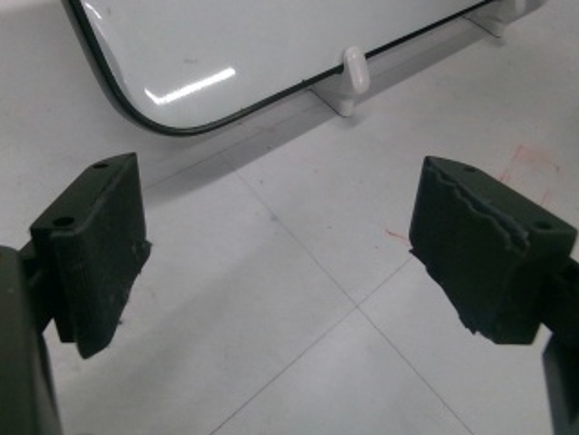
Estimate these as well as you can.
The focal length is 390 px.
What's the depth of pixel <283, 223> in this frame?
171 millimeters
Identify whichever of pixel <274, 368> and pixel <563, 100> lies farther from the camera.
pixel <563, 100>
how far away is pixel <310, 359> from the camera in this shot
142 millimeters
I need to know which of pixel <451, 381> and pixel <56, 227> is farther from the camera.
pixel <451, 381>
